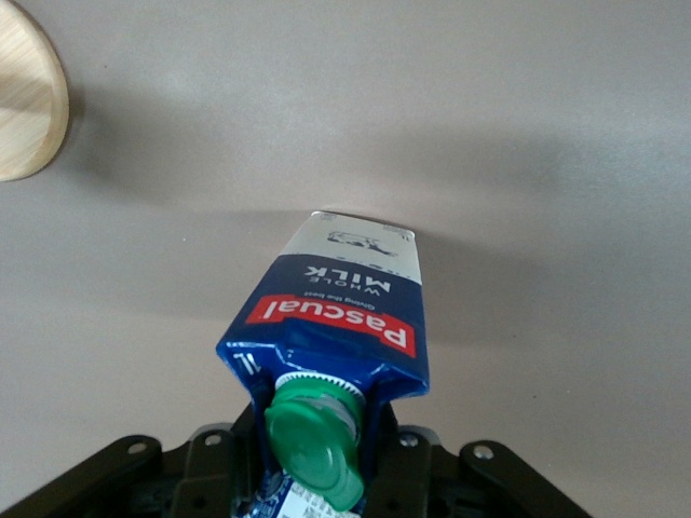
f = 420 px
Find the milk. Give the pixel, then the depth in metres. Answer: (337, 308), 0.149 m
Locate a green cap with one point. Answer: (313, 445)
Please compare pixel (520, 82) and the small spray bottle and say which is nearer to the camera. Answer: Can't see any small spray bottle
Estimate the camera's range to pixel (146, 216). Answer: 0.320 m
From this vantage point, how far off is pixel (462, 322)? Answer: 0.325 m
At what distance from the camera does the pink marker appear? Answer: Not in view
